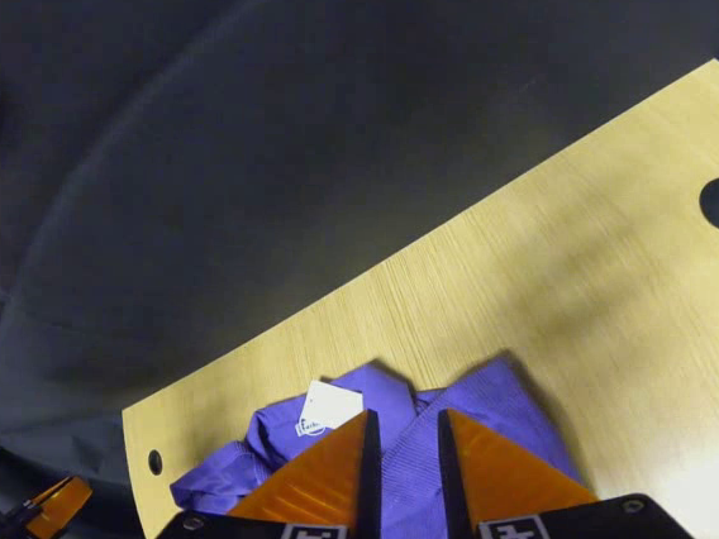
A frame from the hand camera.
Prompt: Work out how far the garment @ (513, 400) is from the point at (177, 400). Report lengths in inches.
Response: Straight line: 18.4 inches.

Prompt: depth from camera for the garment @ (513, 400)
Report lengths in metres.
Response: About 0.276 metres.

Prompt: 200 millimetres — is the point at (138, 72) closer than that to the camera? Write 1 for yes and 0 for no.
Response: 1

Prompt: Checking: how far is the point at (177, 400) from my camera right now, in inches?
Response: About 20.7 inches.

